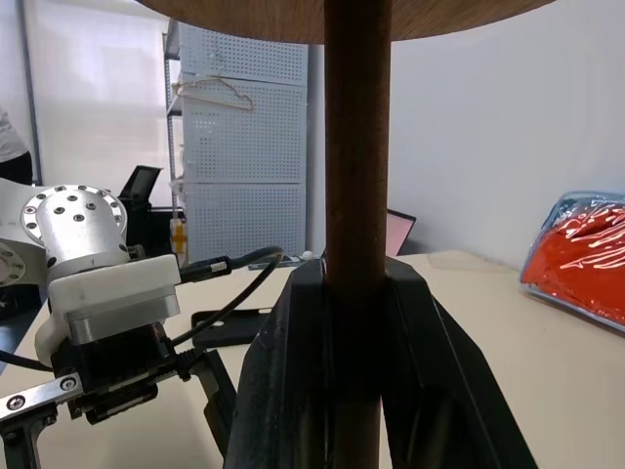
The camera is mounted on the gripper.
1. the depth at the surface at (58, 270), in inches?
8.1
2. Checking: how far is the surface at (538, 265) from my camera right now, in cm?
61.0
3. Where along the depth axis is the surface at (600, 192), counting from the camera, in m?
0.575
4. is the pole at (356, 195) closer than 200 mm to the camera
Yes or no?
yes
